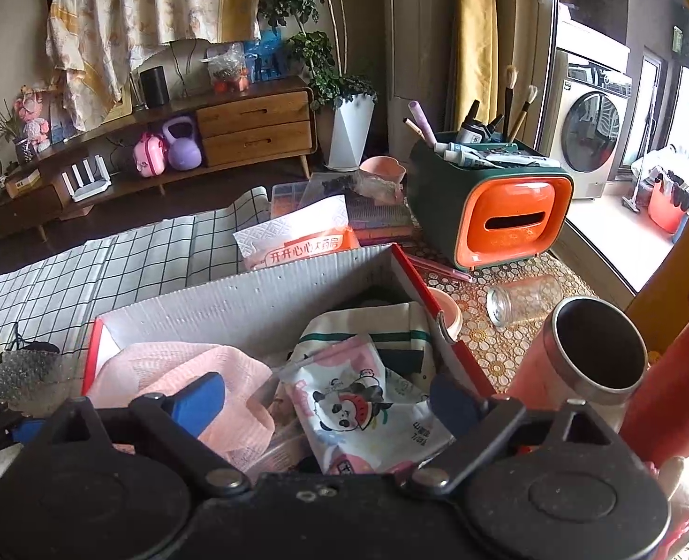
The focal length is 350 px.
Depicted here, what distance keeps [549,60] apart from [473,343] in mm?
1407

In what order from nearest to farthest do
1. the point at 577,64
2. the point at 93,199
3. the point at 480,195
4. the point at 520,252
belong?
the point at 480,195 → the point at 520,252 → the point at 577,64 → the point at 93,199

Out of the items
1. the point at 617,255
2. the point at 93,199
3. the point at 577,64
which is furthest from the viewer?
the point at 93,199

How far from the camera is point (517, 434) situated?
74 millimetres

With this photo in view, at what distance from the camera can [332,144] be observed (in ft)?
5.35

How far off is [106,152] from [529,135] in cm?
210.3

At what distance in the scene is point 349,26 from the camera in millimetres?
1361

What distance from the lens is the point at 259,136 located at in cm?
148.1

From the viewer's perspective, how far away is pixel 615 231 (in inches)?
57.95

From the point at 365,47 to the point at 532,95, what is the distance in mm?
1386

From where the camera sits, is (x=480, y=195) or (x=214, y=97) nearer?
(x=480, y=195)

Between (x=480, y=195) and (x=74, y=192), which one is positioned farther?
(x=74, y=192)

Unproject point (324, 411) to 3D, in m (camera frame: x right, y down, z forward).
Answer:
(-0.013, 0.087, 0.219)

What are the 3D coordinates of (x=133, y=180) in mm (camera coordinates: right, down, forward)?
(-1069, -522, 1507)

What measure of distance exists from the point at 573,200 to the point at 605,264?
0.79m

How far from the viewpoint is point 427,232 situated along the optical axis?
44.7 cm

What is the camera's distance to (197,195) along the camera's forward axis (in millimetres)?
1626

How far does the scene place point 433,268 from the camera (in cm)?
43.6

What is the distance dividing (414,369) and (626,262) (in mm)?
1706

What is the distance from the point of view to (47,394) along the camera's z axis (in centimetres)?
29.7

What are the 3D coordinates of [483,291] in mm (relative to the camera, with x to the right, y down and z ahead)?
(174, 14, 414)

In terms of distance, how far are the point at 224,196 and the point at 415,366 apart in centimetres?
157.2
